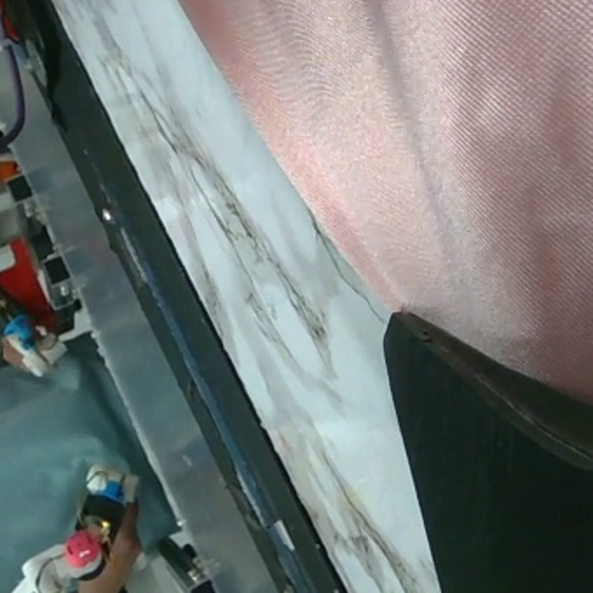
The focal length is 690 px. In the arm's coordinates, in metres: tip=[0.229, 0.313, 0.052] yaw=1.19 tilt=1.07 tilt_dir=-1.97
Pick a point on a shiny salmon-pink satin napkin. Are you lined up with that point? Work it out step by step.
Shiny salmon-pink satin napkin: pixel (490, 32)
Spot straight below the gripper: (349, 257)
Gap right in the image ≈ 0.020 m
Gap up in the image ≈ 0.071 m
Image right, in the arm's axes = (cos(yaw), sin(yaw)) = (cos(1.19), sin(1.19)) = (0.372, 0.928)
Image up, in the arm's axes = (-sin(yaw), cos(yaw)) = (-0.928, 0.372)
Move = gap right × image right + gap up × image up = 0.020 × (0.372, 0.928) + 0.071 × (-0.928, 0.372) = (-0.058, 0.045) m
Target = tip + move = (0.229, 0.313) + (-0.058, 0.045) = (0.171, 0.358) m
Distance to move = √((-0.058)² + 0.045²) = 0.073 m
Lined up (within 0.02 m)? 0.073 ≥ 0.02, so no
